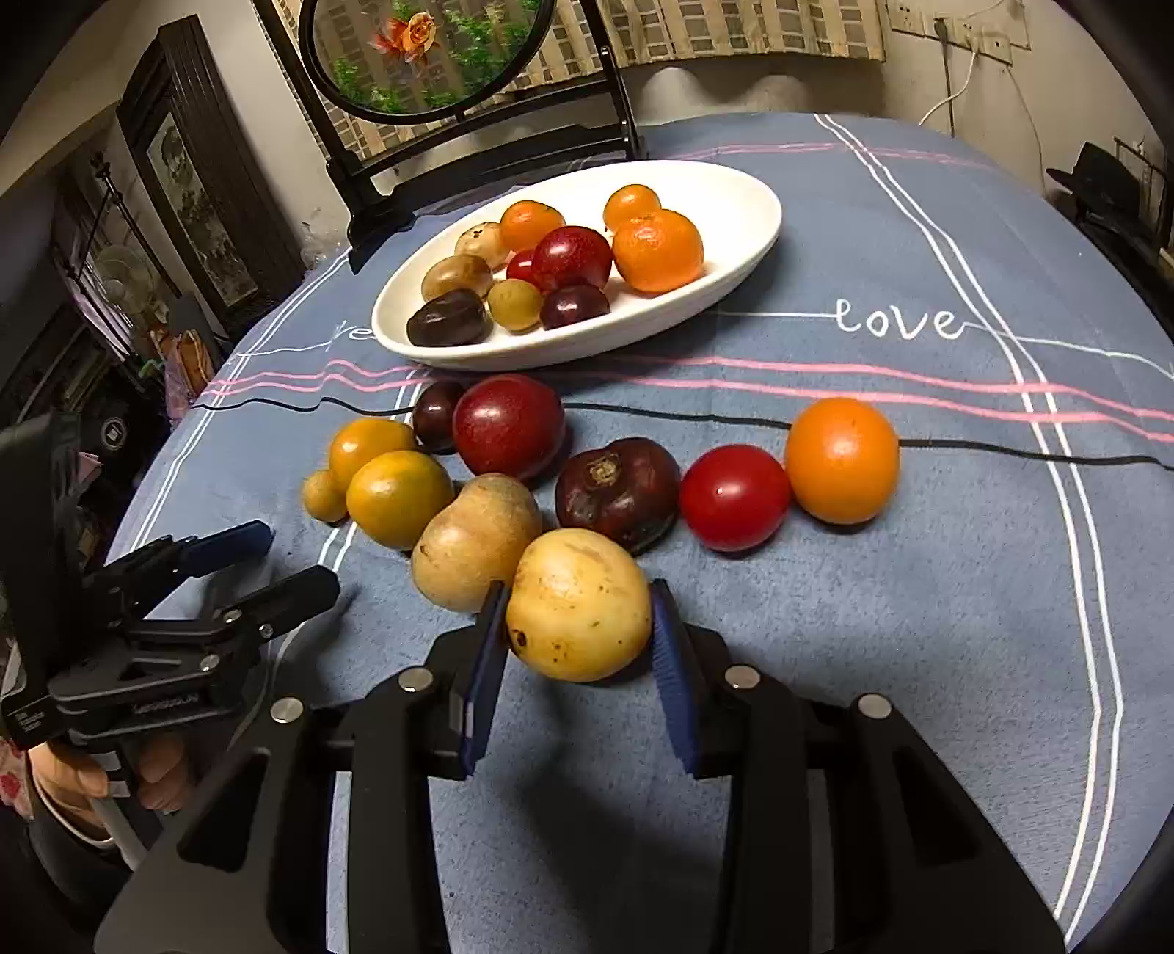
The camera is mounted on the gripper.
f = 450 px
Between the white oval plate at [742, 221] and the pale yellow-tan fruit at [577, 603], what's the distance?
Answer: About 237 millimetres.
The red tomato at [733, 497] — how wide is it in reality?
Answer: I'd estimate 32 millimetres.
